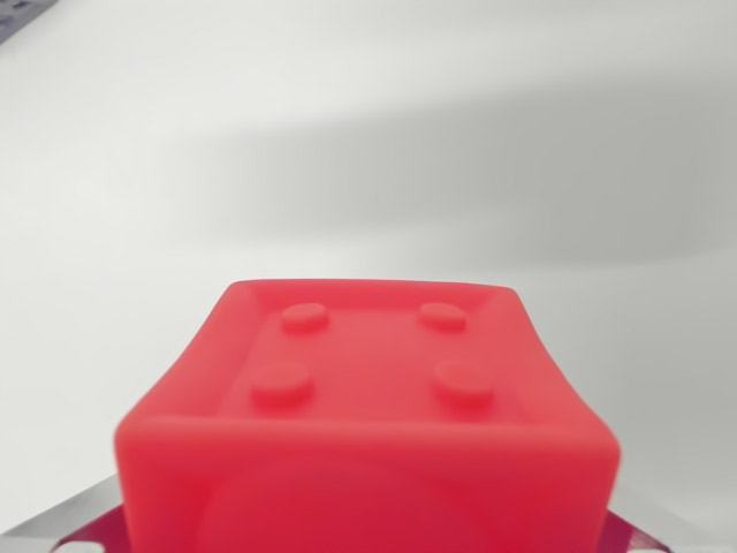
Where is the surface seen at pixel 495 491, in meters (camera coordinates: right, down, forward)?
(0.014, 0.025, 0.069)

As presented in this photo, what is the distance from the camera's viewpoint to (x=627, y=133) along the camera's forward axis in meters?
0.224

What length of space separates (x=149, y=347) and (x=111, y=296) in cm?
2.6

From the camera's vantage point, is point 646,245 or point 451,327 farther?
point 646,245

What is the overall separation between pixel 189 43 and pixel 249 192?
2.27 inches

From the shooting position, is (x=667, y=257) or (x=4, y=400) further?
(x=4, y=400)

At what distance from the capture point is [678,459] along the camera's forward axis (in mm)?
266

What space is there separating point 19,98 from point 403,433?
224 millimetres

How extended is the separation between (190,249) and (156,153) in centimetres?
3.9

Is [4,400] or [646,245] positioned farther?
[4,400]

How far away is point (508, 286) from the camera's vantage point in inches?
9.53

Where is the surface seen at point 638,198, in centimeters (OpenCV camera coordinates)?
(10.3, -3.1, 23.1)

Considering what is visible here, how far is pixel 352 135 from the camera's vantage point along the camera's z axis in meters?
0.224

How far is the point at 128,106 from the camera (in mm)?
222

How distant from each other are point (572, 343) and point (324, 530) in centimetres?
20.0

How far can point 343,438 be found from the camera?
0.216 feet

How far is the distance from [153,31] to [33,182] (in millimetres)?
76

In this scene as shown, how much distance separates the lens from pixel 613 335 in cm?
24.8

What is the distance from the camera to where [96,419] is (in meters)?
0.261

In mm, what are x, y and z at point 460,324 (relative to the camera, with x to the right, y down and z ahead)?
(13, 7, 92)

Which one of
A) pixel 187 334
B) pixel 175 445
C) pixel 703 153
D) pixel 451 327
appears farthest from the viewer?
pixel 187 334

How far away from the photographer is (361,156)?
227mm

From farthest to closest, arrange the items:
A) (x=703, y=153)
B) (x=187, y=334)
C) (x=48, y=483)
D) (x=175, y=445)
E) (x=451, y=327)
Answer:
(x=48, y=483), (x=187, y=334), (x=703, y=153), (x=451, y=327), (x=175, y=445)
